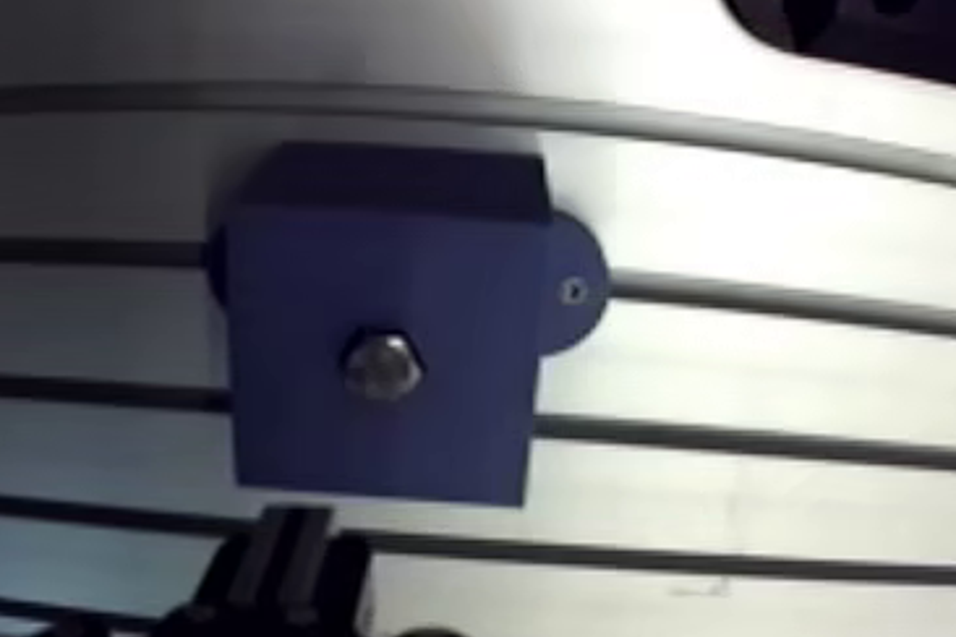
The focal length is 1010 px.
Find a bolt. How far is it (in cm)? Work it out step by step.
Position in the image: (385, 372)
Opposite edges: (343, 366), (421, 366)
Size in the image = 421 - 343 = 78 px
Real size ≈ 1.8 cm
Depth = focal length * real size / size in the image = 1010 * 1.8 / 78 = 23.3 cm
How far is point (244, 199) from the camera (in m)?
0.221
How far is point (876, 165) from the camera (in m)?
0.279
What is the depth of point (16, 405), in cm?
32.2
